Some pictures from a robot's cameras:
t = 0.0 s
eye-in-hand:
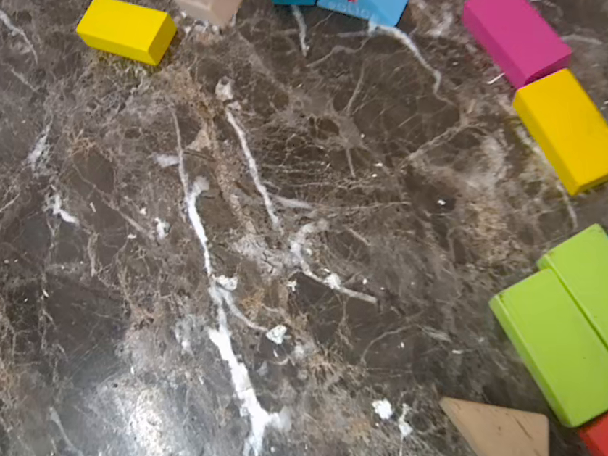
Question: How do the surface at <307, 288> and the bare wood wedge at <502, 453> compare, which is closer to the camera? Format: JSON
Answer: {"estimate": "bare wood wedge at <502, 453>"}

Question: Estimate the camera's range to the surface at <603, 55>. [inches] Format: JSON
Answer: {"estimate_in": 11.0}

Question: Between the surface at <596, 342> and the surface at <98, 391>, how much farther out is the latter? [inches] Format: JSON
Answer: {"estimate_in": 1.7}

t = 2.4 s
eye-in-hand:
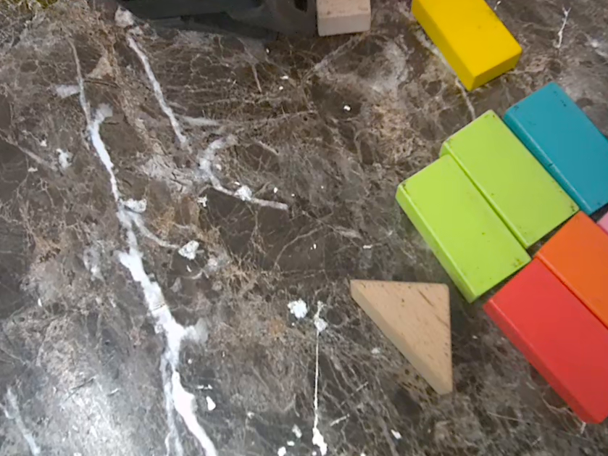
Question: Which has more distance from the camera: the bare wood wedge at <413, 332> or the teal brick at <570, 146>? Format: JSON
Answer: {"estimate": "teal brick"}

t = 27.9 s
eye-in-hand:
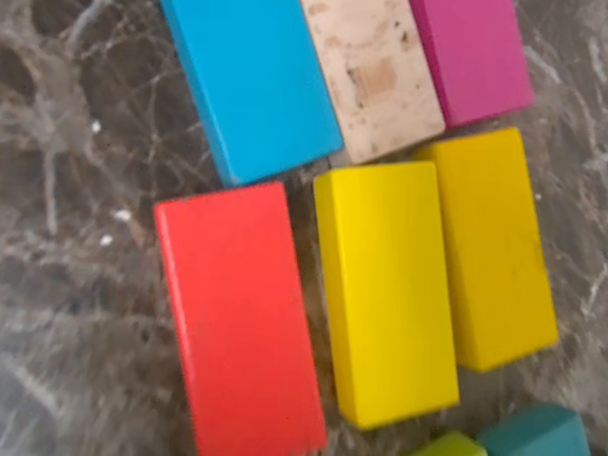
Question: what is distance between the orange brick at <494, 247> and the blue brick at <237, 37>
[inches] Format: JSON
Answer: {"estimate_in": 3.3}

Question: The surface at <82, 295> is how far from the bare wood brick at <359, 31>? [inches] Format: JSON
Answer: {"estimate_in": 3.6}

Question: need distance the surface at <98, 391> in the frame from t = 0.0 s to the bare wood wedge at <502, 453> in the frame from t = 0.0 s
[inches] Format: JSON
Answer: {"estimate_in": 7.9}

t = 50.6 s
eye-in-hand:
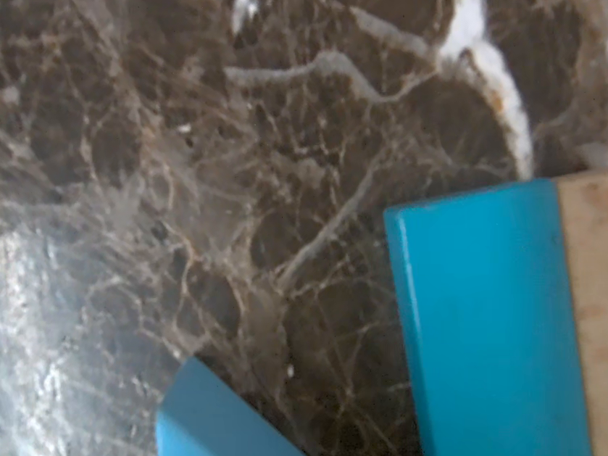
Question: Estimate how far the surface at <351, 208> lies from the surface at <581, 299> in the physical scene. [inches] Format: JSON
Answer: {"estimate_in": 1.8}

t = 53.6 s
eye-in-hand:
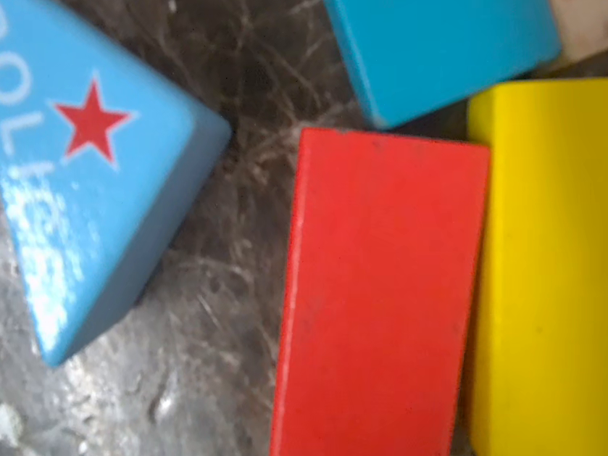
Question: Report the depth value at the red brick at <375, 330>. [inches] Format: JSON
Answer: {"estimate_in": 3.0}

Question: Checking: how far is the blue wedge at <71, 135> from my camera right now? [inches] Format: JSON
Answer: {"estimate_in": 2.5}

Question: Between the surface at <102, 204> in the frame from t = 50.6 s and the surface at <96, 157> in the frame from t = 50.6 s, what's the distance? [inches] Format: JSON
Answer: {"estimate_in": 0.4}

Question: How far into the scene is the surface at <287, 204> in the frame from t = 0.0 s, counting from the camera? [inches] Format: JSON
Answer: {"estimate_in": 10.9}

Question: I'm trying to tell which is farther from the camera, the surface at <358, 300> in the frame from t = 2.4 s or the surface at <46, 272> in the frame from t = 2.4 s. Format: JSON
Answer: {"estimate": "surface at <46, 272> in the frame from t = 2.4 s"}

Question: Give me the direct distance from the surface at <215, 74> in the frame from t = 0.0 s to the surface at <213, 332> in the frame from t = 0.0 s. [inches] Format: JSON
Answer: {"estimate_in": 6.2}

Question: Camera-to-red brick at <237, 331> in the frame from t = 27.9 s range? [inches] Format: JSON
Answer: {"estimate_in": 4.4}

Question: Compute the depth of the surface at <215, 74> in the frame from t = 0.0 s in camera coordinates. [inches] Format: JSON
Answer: {"estimate_in": 12.5}

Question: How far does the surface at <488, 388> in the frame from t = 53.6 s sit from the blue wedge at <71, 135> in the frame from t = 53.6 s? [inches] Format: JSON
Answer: {"estimate_in": 2.8}

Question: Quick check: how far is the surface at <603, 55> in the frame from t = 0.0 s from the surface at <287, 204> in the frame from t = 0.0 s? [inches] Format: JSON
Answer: {"estimate_in": 7.7}

